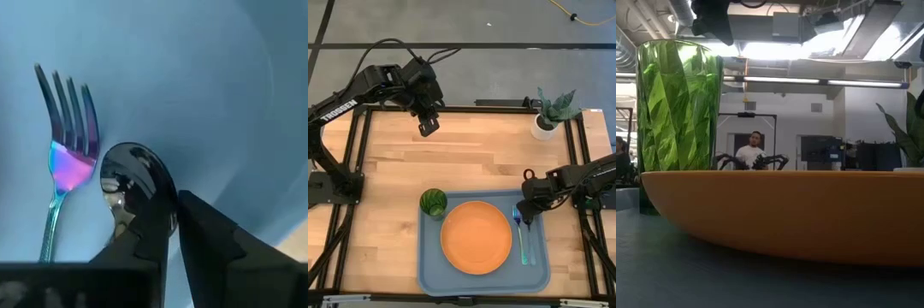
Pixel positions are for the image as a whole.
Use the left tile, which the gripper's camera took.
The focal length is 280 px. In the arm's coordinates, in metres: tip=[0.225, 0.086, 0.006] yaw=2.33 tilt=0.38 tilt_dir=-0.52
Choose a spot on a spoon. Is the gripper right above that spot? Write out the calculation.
Spoon: at (133, 183)
Where the gripper would land: (184, 187)
Gap right in the picture: about -0.020 m
Gap up in the picture: about 0.002 m
Picture right, in the arm's axes = (cos(yaw), sin(yaw)) = (cos(2.33), sin(2.33)) = (-0.688, 0.725)
Picture up, in the arm's axes = (-sin(yaw), cos(yaw)) = (-0.725, -0.688)
Move = gap right * picture right + gap up * picture up = -0.020 * (-0.688, 0.725) + 0.002 * (-0.725, -0.688) = (0.012, -0.016) m
Target = tip + move = (0.225, 0.086) + (0.012, -0.016) = (0.237, 0.070) m
Length of the move = sqrt(0.012^2 + (-0.016)^2) = 0.02000 m
Lined up (within 0.02 m)? 0.02000 >= 0.02, so no
